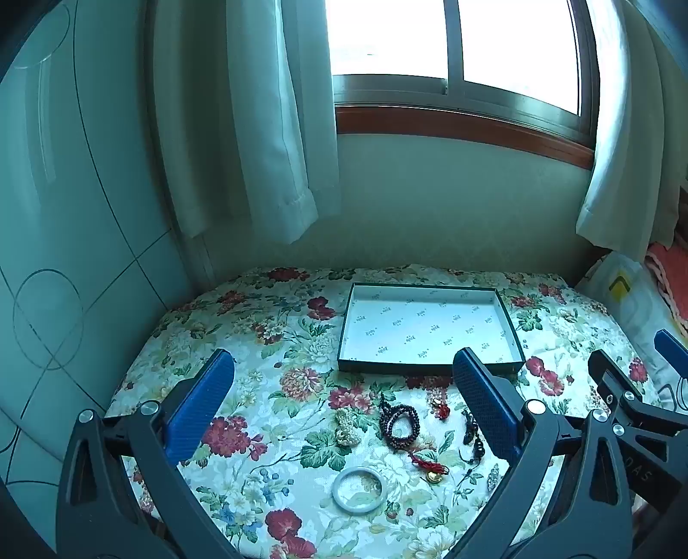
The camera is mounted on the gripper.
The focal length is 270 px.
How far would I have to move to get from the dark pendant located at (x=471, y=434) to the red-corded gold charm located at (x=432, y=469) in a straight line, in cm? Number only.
7.9
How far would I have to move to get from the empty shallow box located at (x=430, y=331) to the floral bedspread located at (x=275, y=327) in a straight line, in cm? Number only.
30.9
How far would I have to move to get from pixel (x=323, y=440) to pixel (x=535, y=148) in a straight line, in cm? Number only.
82.9
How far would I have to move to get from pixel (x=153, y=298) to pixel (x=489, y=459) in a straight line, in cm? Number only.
83.6
